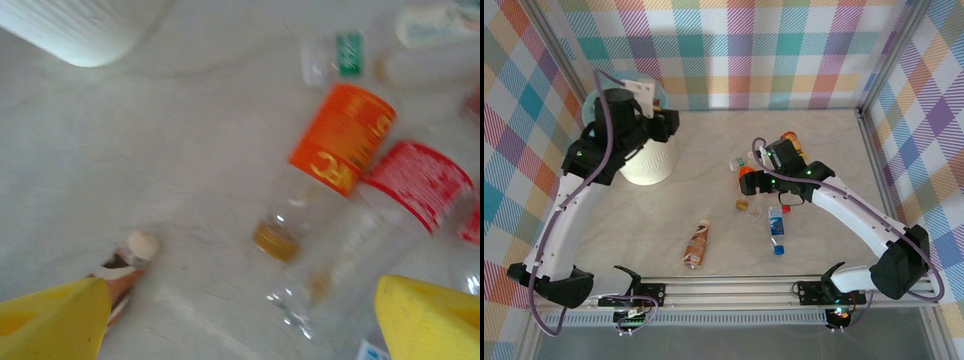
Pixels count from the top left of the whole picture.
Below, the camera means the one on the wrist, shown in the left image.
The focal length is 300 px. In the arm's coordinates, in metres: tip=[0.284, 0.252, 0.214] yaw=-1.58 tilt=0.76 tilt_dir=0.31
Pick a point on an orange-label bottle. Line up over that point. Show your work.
Orange-label bottle: at (341, 143)
Where the gripper would land: (301, 267)
Offset right in the image ≈ 0.042 m
Offset up in the image ≈ 0.092 m
Image right, in the arm's axes = (cos(yaw), sin(yaw)) = (cos(-1.58), sin(-1.58)) = (-0.009, -1.000)
Image up, in the arm's axes = (-sin(yaw), cos(yaw)) = (1.000, -0.009)
Move = offset right * image right + offset up * image up = 0.042 * (-0.009, -1.000) + 0.092 * (1.000, -0.009) = (0.092, -0.043) m
New position = tip + move = (0.284, 0.252) + (0.092, -0.043) = (0.376, 0.209) m
Length of the move = sqrt(0.092^2 + (-0.043)^2) = 0.102 m
Lined up before the move (within 0.02 m)? 0.102 >= 0.02, so no
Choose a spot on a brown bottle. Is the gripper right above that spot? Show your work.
Brown bottle: at (124, 274)
Where the gripper would land: (301, 267)
Offset right in the image ≈ -0.169 m
Offset up in the image ≈ -0.005 m
Image right, in the arm's axes = (cos(yaw), sin(yaw)) = (cos(-1.58), sin(-1.58)) = (-0.009, -1.000)
Image up, in the arm's axes = (-sin(yaw), cos(yaw)) = (1.000, -0.009)
Move = offset right * image right + offset up * image up = -0.169 * (-0.009, -1.000) + (-0.005) * (1.000, -0.009) = (-0.003, 0.169) m
New position = tip + move = (0.284, 0.252) + (-0.003, 0.169) = (0.281, 0.421) m
Length of the move = sqrt((-0.003)^2 + 0.169^2) = 0.169 m
Lined up (within 0.02 m)? 0.169 >= 0.02, so no
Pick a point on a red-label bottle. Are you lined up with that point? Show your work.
Red-label bottle: at (416, 184)
Where the gripper would land: (301, 267)
Offset right in the image ≈ 0.088 m
Offset up in the image ≈ 0.058 m
Image right, in the arm's axes = (cos(yaw), sin(yaw)) = (cos(-1.58), sin(-1.58)) = (-0.009, -1.000)
Image up, in the arm's axes = (-sin(yaw), cos(yaw)) = (1.000, -0.009)
Move = offset right * image right + offset up * image up = 0.088 * (-0.009, -1.000) + 0.058 * (1.000, -0.009) = (0.057, -0.089) m
New position = tip + move = (0.284, 0.252) + (0.057, -0.089) = (0.341, 0.163) m
Length of the move = sqrt(0.057^2 + (-0.089)^2) = 0.106 m
Lined up (within 0.02 m)? 0.106 >= 0.02, so no
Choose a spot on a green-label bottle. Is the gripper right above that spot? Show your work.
Green-label bottle: at (337, 56)
Where the gripper would land: (301, 267)
Offset right in the image ≈ 0.047 m
Offset up in the image ≈ 0.172 m
Image right, in the arm's axes = (cos(yaw), sin(yaw)) = (cos(-1.58), sin(-1.58)) = (-0.009, -1.000)
Image up, in the arm's axes = (-sin(yaw), cos(yaw)) = (1.000, -0.009)
Move = offset right * image right + offset up * image up = 0.047 * (-0.009, -1.000) + 0.172 * (1.000, -0.009) = (0.172, -0.049) m
New position = tip + move = (0.284, 0.252) + (0.172, -0.049) = (0.456, 0.203) m
Length of the move = sqrt(0.172^2 + (-0.049)^2) = 0.179 m
Lined up (within 0.02 m)? 0.179 >= 0.02, so no
